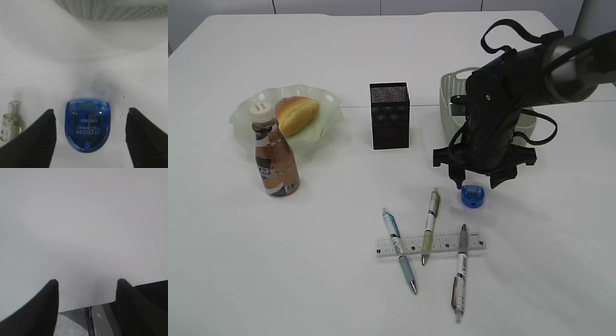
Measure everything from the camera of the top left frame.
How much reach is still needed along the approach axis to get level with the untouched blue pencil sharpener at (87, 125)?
0.7 cm
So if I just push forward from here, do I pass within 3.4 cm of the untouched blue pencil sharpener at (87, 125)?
yes
